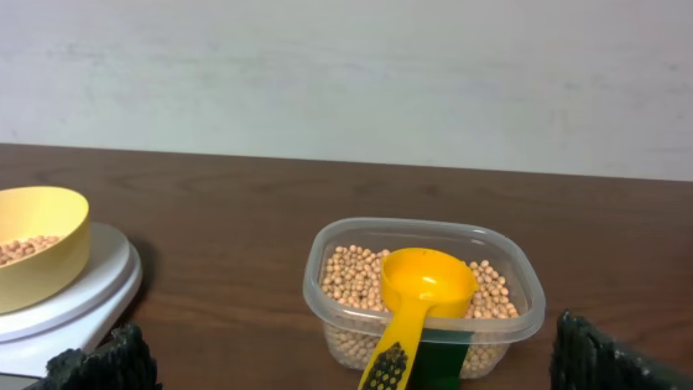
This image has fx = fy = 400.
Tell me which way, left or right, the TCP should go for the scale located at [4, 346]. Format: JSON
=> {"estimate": "left"}
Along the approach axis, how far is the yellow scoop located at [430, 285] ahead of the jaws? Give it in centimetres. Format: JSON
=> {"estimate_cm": 16.8}
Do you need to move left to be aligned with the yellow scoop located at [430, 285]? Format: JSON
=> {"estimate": false}
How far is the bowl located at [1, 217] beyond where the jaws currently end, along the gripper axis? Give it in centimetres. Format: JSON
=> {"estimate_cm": 22.5}
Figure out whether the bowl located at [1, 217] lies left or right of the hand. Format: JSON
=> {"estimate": "left"}
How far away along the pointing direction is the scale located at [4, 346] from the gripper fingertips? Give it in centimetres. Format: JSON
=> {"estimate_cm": 13.7}
